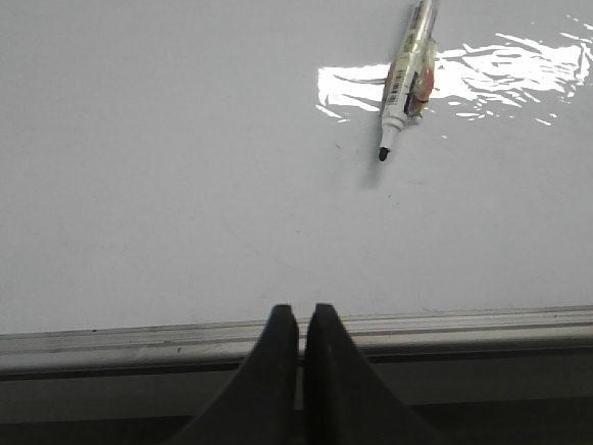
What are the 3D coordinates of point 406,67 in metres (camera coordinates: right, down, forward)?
(0.066, -0.093, 0.299)

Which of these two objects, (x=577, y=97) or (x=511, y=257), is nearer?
(x=511, y=257)

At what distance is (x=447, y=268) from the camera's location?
0.29 meters

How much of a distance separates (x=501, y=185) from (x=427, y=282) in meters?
0.08

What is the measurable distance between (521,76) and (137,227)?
26.0 centimetres

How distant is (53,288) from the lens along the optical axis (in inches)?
11.66

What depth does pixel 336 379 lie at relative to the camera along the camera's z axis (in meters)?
0.08

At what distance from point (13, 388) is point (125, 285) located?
7.9 cm

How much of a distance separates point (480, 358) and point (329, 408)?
0.24 metres

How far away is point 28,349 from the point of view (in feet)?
0.94

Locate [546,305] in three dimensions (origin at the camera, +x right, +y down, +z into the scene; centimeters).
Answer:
(14.2, 4.7, 28.9)

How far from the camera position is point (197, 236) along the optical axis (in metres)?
0.30

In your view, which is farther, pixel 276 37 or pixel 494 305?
pixel 276 37

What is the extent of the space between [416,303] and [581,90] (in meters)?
0.18

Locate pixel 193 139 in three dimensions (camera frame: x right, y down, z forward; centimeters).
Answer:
(-6.5, -5.3, 31.7)

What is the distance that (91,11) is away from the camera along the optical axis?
340 millimetres

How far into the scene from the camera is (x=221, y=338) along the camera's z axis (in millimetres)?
285

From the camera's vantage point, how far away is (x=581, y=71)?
0.32 meters

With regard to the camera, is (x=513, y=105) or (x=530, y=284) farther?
(x=513, y=105)

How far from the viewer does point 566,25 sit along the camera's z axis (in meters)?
0.33
